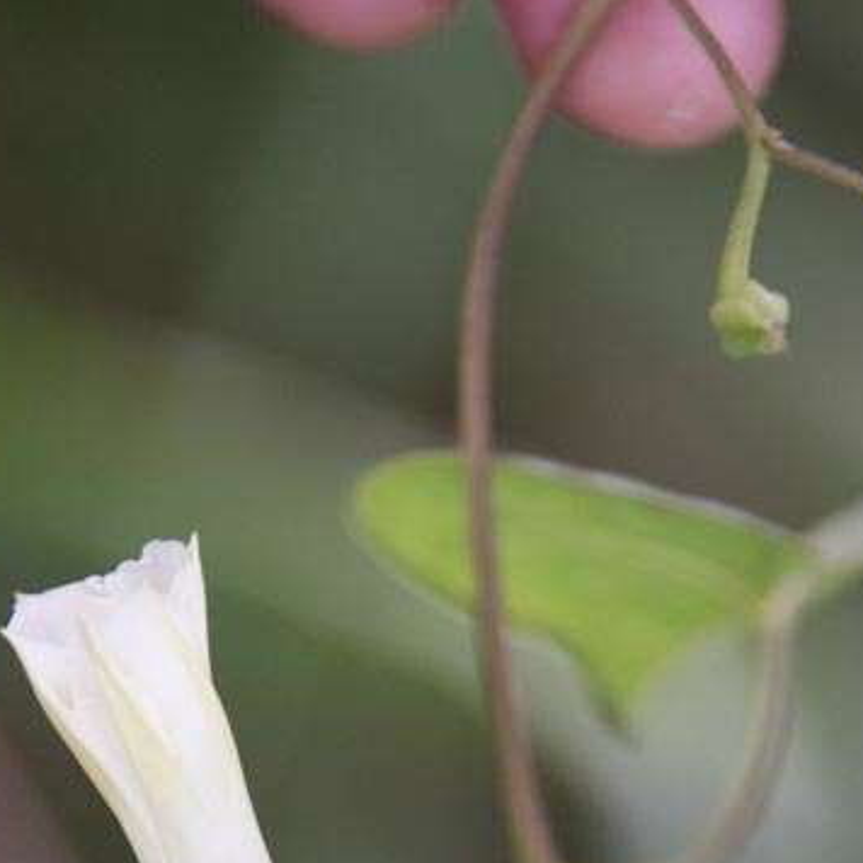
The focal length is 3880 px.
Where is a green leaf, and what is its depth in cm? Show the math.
Position in the image: (580, 561)
Edge pixels: (357, 507), (759, 599)
Span in the image = √((759 − 357)² + (599 − 507)²) = 412 px
Actual span ≈ 2.8 cm
Depth = focal length × actual span ÷ span in the image = 3880 × 2.8 ÷ 412 = 26.4 cm
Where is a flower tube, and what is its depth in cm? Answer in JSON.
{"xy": [158, 743], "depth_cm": 22.4}
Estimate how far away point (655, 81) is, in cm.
25.5
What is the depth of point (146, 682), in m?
0.223
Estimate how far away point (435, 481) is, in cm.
25.3
